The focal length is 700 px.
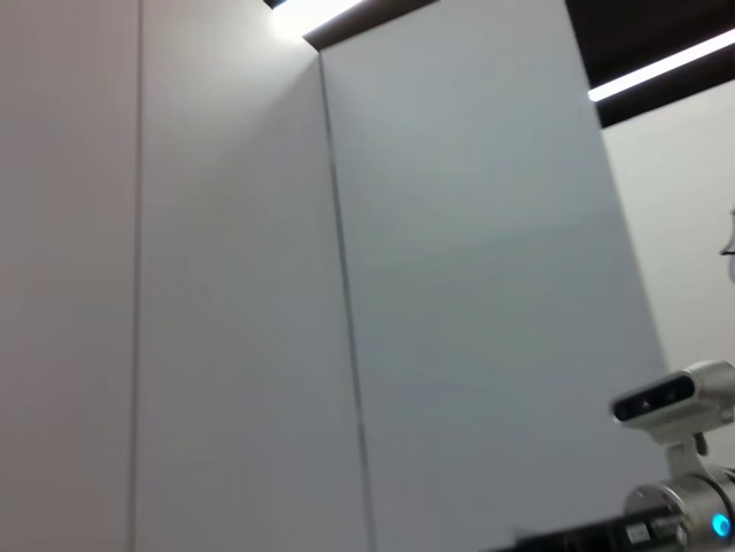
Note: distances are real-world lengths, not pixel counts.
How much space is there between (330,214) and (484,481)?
46.0 cm

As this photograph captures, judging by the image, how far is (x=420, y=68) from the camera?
3.654ft

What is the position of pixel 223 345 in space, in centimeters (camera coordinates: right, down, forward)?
(-16.0, 7.8, 82.4)

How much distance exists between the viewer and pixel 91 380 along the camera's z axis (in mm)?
650

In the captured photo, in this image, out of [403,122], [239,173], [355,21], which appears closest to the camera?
[239,173]

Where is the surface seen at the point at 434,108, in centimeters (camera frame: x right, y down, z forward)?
(11.6, -26.4, 108.5)

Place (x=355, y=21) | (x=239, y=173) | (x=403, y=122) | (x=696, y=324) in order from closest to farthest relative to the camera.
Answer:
(x=239, y=173) → (x=403, y=122) → (x=696, y=324) → (x=355, y=21)

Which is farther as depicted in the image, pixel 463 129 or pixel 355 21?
pixel 355 21

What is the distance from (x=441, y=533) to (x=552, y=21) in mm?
735

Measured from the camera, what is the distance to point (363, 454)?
100.5 cm

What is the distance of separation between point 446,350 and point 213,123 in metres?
0.443

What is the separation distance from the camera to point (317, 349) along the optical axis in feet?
3.231

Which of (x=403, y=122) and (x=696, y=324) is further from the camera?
(x=696, y=324)

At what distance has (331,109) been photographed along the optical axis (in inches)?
46.61

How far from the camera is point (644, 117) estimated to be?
10.254ft

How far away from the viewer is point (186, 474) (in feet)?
2.373

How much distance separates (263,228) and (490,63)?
0.426 meters

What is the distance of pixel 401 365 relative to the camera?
1021 millimetres

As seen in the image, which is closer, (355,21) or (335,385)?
(335,385)

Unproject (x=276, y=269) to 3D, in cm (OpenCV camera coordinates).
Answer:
(-11.4, -1.3, 95.1)

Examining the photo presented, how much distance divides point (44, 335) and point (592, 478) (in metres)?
0.645

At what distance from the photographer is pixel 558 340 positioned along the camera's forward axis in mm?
920

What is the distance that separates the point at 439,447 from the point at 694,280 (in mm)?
2154
